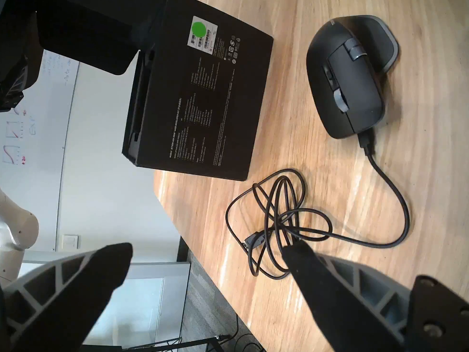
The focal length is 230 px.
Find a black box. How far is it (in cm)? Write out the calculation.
Location: (199, 84)
Edge pixels: (182, 172), (214, 7)
Size in pixels = √((214 − 182)² + (172 − 7)²) = 168 px
Actual size ≈ 20.7 cm
Distance from the camera = focal length × actual size / size in pixels = 230 × 20.7 / 168 = 28.3 cm
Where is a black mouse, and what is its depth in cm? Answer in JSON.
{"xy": [341, 71], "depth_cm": 16.6}
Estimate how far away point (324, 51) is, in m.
0.176
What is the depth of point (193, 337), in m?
2.089
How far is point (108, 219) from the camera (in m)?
2.030
